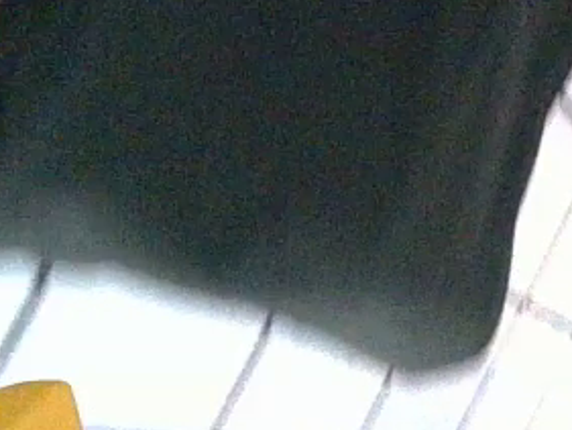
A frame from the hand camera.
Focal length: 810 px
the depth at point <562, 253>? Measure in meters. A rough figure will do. That's 0.47 meters.
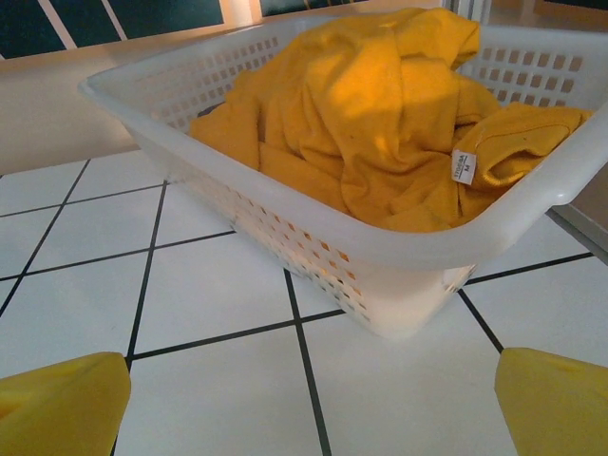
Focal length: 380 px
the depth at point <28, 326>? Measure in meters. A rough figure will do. That's 0.24 meters.
